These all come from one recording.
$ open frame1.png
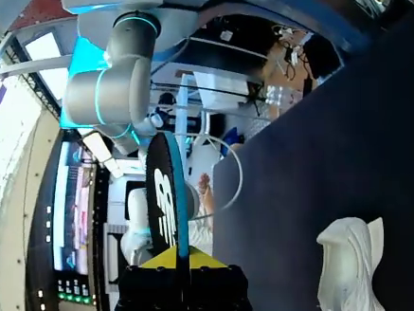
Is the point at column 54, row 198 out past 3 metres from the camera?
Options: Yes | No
Yes
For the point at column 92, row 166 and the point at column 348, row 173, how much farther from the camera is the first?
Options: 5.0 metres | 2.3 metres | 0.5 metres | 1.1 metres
5.0 metres
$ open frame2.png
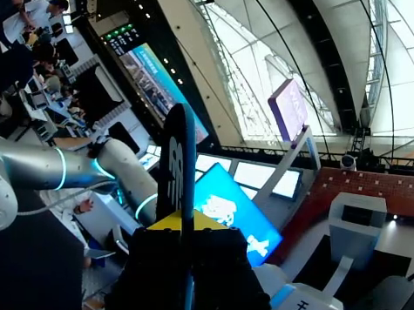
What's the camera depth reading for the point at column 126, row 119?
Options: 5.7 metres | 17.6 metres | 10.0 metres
5.7 metres
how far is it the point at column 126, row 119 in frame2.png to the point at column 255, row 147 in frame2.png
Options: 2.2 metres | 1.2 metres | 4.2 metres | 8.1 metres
4.2 metres
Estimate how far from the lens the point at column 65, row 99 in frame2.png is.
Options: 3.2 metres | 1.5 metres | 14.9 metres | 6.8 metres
3.2 metres
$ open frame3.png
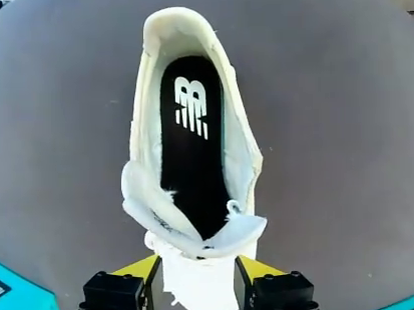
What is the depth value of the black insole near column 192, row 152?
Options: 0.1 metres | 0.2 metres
0.2 metres
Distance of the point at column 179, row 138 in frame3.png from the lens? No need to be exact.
0.2 metres
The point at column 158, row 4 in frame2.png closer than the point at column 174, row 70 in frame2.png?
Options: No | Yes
Yes
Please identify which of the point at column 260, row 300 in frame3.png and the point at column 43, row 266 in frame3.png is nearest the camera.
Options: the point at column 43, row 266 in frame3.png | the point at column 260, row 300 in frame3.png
the point at column 260, row 300 in frame3.png
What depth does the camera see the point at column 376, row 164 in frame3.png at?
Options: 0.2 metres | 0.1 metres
0.2 metres
